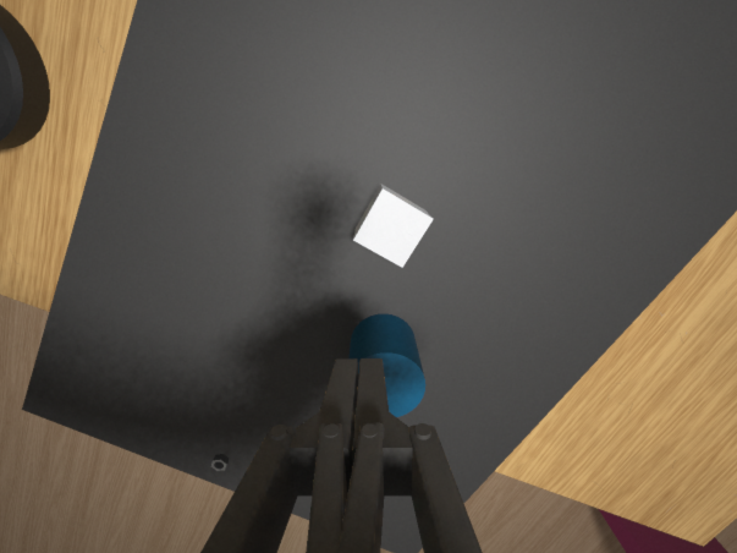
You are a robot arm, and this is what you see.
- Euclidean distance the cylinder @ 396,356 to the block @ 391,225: 0.082 m
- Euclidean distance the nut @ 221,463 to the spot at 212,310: 0.158 m
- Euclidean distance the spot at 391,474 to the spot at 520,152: 0.214 m
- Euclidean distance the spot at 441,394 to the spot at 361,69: 0.253 m
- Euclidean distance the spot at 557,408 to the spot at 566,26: 0.286 m
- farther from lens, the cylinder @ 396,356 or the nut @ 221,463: the nut
